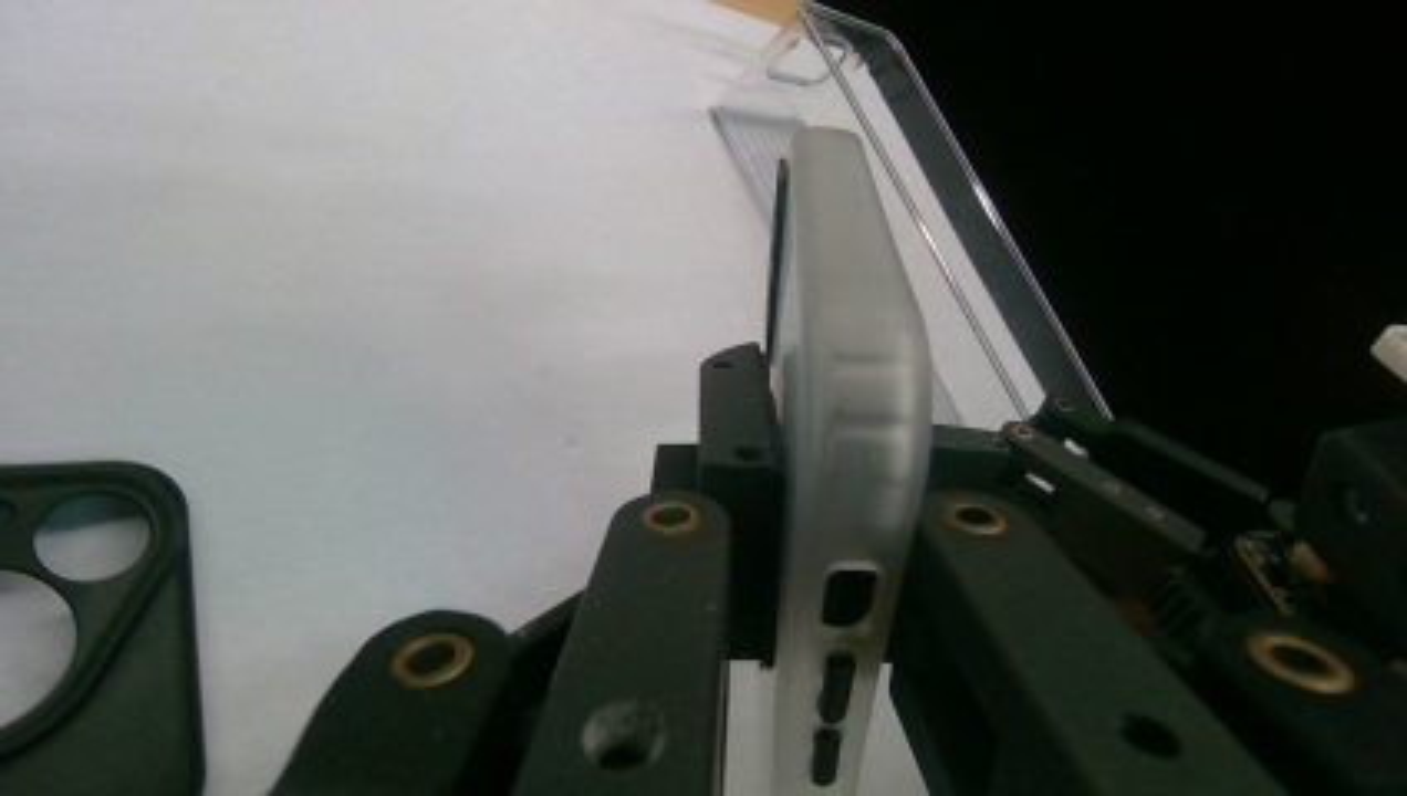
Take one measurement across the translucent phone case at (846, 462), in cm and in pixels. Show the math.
Actual size ≈ 1.4 cm
Edge pixels: (788, 462), (924, 462)
Size in the image = 924 - 788 = 136 px
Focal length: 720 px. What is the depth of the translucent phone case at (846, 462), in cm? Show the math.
Depth = focal length × actual size / size in the image = 720 × 1.4 / 136 = 7.4 cm
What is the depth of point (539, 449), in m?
0.23
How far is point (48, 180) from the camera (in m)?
0.17
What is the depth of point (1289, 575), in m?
0.15
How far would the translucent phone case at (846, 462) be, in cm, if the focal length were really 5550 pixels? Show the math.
Depth = focal length × actual size / size in the image = 5550 × 1.4 / 136 = 57.1 cm
